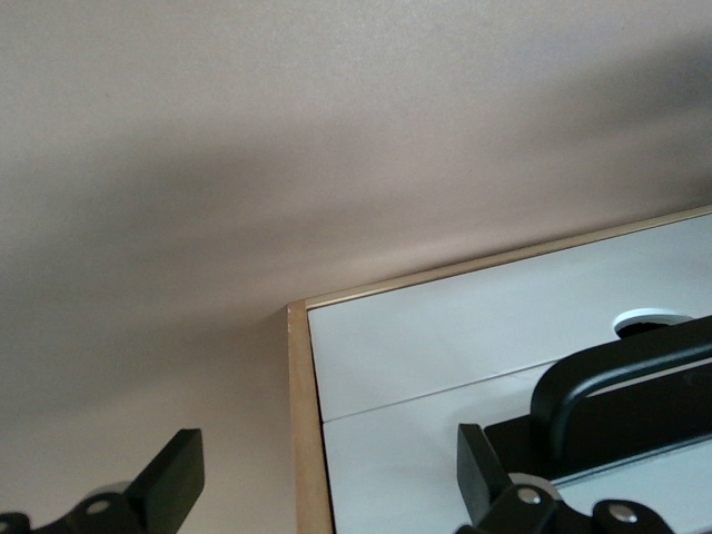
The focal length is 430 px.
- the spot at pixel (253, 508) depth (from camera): 347mm
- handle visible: yes
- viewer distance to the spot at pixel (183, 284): 261mm
